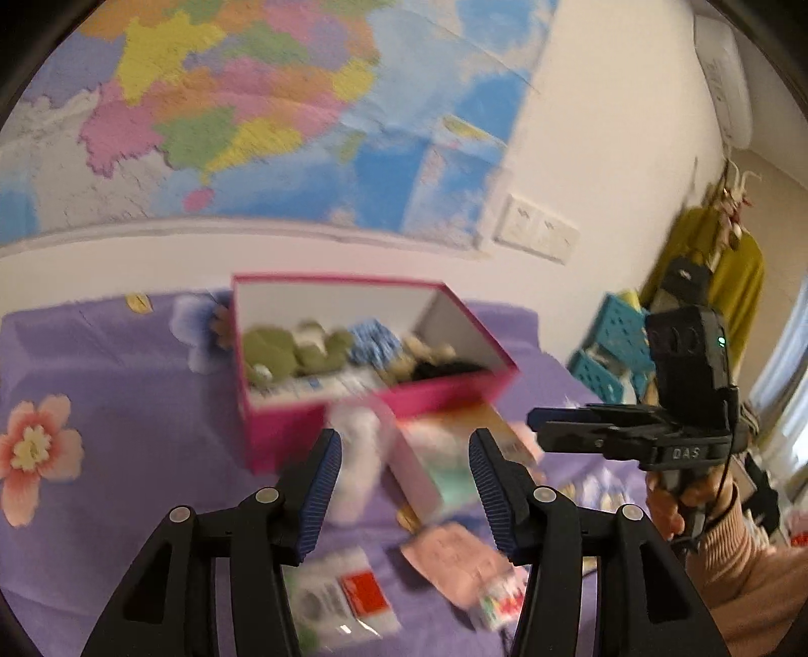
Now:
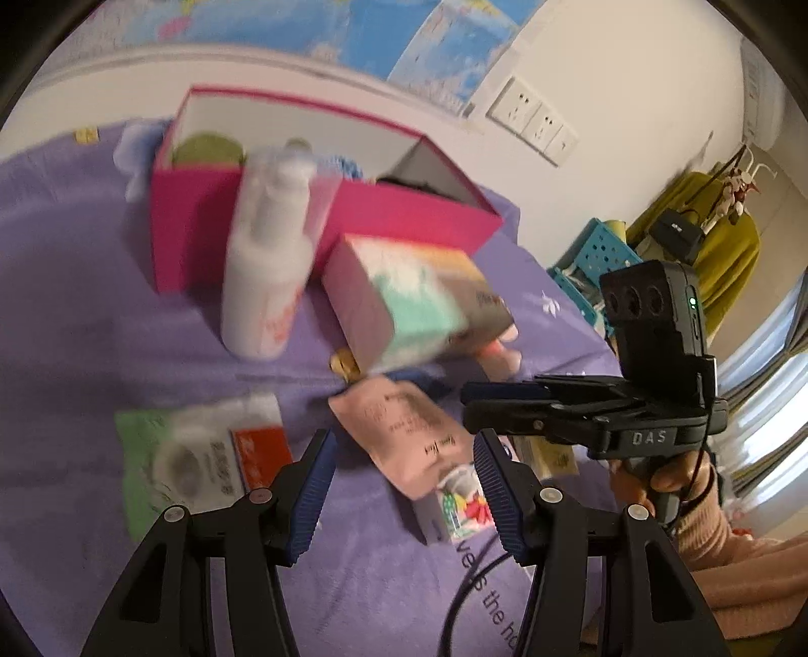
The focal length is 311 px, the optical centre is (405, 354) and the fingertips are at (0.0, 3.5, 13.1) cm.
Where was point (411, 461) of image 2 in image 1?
[461, 583]
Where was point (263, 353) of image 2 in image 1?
[349, 518]
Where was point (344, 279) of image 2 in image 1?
[400, 455]
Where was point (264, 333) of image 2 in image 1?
[347, 503]
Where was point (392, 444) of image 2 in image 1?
[447, 574]
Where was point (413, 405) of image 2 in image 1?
[460, 542]
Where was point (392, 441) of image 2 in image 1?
[447, 571]
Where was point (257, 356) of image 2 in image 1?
[345, 521]
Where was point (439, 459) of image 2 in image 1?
[480, 577]
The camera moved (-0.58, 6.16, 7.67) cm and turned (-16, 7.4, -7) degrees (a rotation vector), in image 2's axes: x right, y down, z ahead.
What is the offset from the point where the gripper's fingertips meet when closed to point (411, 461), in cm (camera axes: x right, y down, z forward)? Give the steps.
Match in image 1: (461, 583)
Lens distortion: too large to triangulate
Depth by eye ≈ 14.9 cm
Right of the camera ≈ 0.3 cm
Down from the camera ≈ 5.3 cm
From the fingertips = (right, down, depth) - fingertips = (0.3, 5.3, 14.9) - (0.0, 3.5, 13.1) = (0.3, 1.8, 1.8) cm
Between the fingers? no
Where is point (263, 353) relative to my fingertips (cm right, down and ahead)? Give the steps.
Match in image 1: (349, 518)
Lens distortion: too large to triangulate
Depth by eye ≈ 16.8 cm
Right of the camera ≈ -8.3 cm
Down from the camera ≈ -0.1 cm
From the fingertips = (right, down, depth) - fingertips = (-8.3, -0.1, 16.8) - (0.0, 3.5, 13.1) = (-8.3, -3.6, 3.7) cm
Between the fingers? no
